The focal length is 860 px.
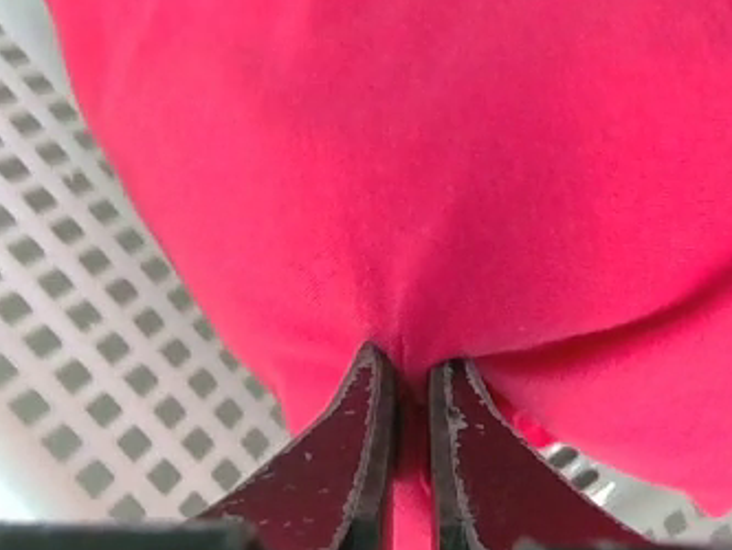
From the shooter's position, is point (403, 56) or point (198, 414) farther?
point (198, 414)

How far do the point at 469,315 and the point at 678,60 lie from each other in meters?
0.06

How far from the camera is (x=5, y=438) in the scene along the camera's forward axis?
18.4cm

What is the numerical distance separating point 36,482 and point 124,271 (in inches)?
2.47

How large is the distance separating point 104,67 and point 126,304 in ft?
0.19

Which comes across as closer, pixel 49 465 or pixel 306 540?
pixel 306 540

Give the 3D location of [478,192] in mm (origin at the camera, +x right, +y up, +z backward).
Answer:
(20, 14, -149)

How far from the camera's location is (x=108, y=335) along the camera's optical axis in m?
0.22

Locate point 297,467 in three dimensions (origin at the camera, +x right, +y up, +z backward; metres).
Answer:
(-0.007, -0.020, -0.092)

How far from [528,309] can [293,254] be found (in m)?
0.05

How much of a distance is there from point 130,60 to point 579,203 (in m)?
0.12

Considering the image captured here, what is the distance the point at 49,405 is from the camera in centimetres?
19.6

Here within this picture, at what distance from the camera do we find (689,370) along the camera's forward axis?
0.15 m

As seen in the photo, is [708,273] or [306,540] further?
[708,273]

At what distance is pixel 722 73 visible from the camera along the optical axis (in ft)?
0.45

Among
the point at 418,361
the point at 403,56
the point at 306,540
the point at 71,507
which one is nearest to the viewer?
the point at 306,540

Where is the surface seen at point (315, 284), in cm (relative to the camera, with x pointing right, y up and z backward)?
(-0.9, -0.2, -16.2)

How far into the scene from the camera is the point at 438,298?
147 mm

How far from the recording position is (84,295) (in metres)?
0.22

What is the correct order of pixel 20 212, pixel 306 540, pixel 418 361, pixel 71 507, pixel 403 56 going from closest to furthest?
pixel 306 540, pixel 418 361, pixel 403 56, pixel 71 507, pixel 20 212

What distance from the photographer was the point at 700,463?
0.523ft

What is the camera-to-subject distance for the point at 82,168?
23.8 centimetres

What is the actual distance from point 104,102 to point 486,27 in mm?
106
